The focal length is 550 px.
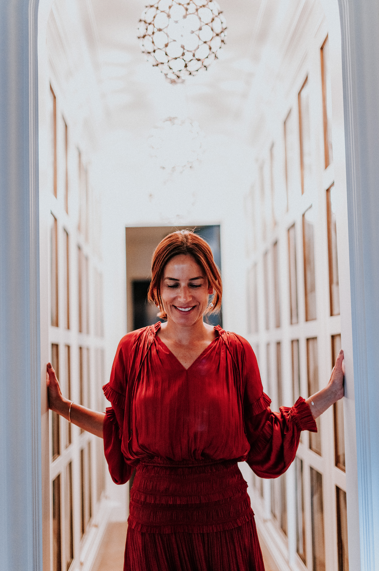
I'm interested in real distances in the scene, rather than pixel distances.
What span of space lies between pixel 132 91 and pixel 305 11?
141 cm

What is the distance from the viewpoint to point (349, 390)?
143 cm

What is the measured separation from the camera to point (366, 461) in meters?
1.32

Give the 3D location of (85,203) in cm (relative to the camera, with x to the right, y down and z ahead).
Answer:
(-68, -54, 354)

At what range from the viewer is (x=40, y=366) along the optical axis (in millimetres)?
1337

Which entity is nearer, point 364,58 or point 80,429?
point 364,58

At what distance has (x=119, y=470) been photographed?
1768 mm

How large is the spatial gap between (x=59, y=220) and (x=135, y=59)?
3.51 feet

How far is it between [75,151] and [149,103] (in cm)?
68

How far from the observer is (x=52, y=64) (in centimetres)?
233

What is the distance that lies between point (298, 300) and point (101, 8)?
1.57m

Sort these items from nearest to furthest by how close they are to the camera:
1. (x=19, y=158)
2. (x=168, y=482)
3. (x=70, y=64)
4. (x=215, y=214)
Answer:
(x=19, y=158) → (x=168, y=482) → (x=70, y=64) → (x=215, y=214)

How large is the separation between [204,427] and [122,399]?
1.00 feet

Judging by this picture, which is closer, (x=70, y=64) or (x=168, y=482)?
(x=168, y=482)

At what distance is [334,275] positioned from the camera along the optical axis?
1.92 meters

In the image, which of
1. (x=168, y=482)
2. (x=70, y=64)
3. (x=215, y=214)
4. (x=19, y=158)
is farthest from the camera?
(x=215, y=214)

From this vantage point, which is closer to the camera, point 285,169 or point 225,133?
point 285,169

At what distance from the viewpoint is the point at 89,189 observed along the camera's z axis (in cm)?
376

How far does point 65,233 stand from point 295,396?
4.54 feet

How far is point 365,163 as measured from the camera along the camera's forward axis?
1348mm

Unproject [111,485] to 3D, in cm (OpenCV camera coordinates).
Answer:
(-61, 155, 424)

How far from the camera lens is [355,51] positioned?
136cm

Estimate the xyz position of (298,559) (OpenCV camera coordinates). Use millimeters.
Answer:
(516, 1298, 2582)
